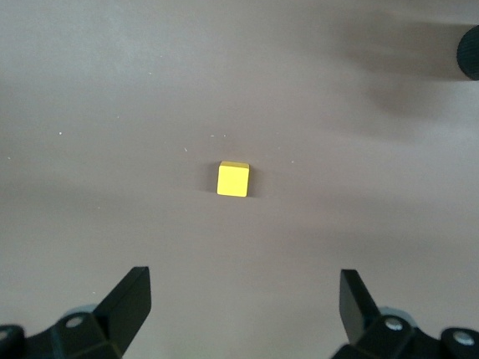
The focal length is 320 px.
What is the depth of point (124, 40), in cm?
54.3
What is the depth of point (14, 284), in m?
0.61
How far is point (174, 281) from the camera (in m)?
0.62
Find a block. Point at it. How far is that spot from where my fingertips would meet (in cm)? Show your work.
Where the fingertips would meet: pixel (248, 277), depth ~ 16.4 cm
Block: pixel (233, 179), depth ~ 52.4 cm
Forward = object depth - fingertip depth = 52.4 - 16.4 = 36.0 cm
Right of the fingertips ~ -4.7 cm
Down from the fingertips ~ -2.7 cm
Distance = sqrt(forward**2 + right**2 + down**2) = sqrt(36.0**2 + (-4.7)**2 + (-2.7)**2) = 36.4 cm
